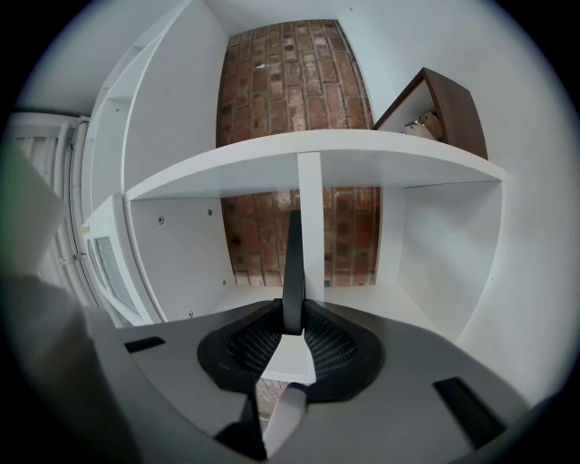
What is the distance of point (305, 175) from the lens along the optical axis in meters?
0.087

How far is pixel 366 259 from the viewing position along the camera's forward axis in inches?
15.95

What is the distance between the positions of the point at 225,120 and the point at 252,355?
1.900ft

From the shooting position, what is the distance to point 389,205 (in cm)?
28.6

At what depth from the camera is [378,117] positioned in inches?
9.43

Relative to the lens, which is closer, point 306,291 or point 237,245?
point 306,291

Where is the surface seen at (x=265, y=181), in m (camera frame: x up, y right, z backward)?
(0.068, -0.036, -0.180)

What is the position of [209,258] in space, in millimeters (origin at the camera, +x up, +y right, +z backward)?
(-66, -194, -292)

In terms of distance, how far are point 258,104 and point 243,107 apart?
2.17 inches

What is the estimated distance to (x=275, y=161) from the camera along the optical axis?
0.098 metres

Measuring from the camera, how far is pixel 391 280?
0.319 metres

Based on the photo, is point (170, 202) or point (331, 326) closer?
point (331, 326)

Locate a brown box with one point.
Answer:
(440,108)

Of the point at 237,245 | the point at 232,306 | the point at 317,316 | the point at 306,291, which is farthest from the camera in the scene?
the point at 237,245

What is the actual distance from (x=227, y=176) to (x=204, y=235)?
0.212 metres

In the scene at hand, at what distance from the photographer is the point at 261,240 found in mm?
435

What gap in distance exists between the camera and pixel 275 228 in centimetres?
42.1

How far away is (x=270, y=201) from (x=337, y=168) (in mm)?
300
